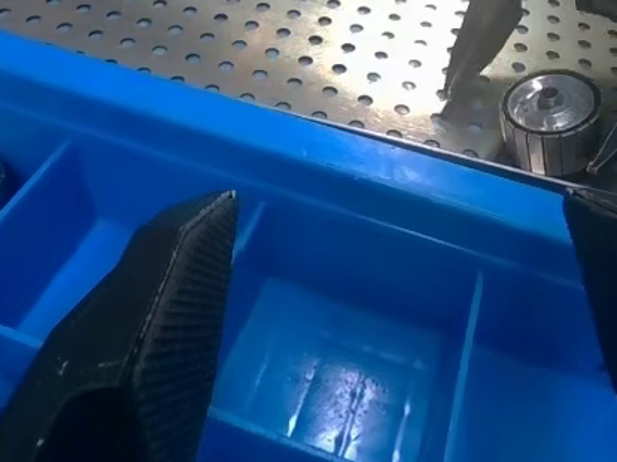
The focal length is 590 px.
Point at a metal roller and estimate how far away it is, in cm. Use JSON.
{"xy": [550, 108], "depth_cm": 21.9}
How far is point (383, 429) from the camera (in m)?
0.150
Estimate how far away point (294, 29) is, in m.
0.280
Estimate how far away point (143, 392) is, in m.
0.061
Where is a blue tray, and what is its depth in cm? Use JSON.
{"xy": [412, 361], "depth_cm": 16.0}
